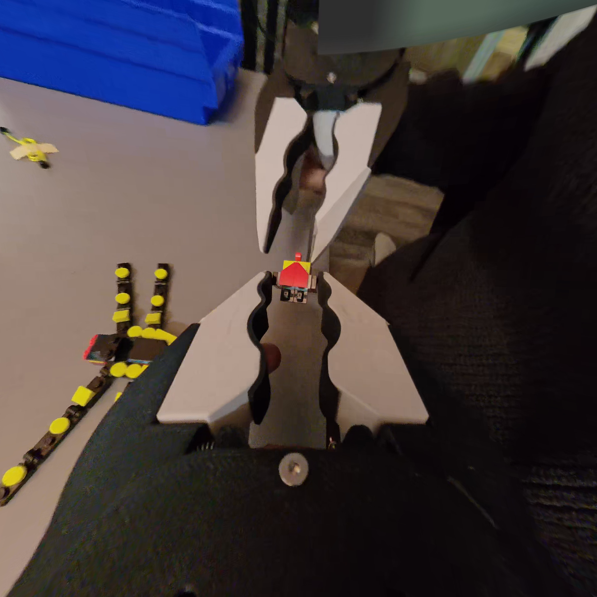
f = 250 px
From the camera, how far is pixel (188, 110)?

32.0cm

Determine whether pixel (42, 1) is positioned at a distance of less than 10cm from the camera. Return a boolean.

False

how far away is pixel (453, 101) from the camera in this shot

24.3cm

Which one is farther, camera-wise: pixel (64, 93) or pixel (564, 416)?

Pixel (64, 93)

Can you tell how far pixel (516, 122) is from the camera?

23.8cm

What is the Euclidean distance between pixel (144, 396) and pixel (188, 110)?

38.1cm

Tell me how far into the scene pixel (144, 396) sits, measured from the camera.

6.8cm

